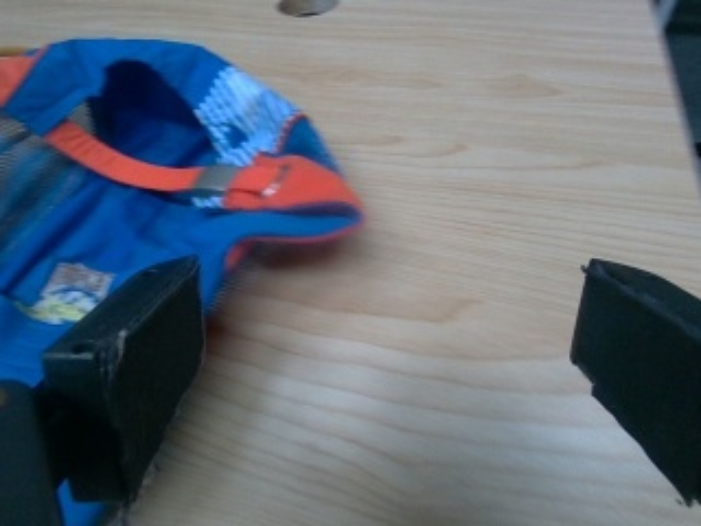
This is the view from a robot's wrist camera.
camera range to the point at [110, 25]: 37.6 centimeters.
the cap at [42, 220] distance from viewpoint: 21.7 centimeters.
farther one between the point at [439, 250] and the point at [695, 90]: The point at [695, 90].
